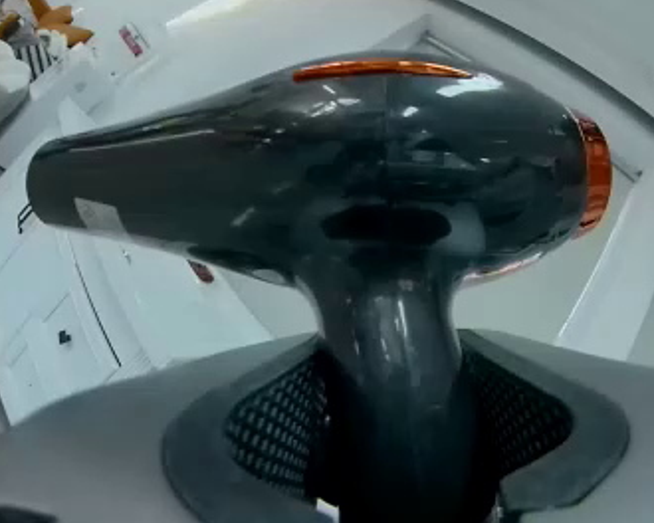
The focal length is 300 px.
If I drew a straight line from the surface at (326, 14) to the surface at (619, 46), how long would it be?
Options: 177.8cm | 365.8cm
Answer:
177.8cm
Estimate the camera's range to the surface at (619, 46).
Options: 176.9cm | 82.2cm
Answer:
82.2cm
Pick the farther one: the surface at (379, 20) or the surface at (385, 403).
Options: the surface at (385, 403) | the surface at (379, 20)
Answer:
the surface at (379, 20)
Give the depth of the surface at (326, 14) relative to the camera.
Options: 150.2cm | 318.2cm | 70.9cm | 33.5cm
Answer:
150.2cm
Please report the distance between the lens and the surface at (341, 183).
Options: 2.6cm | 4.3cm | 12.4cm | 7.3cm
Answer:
7.3cm
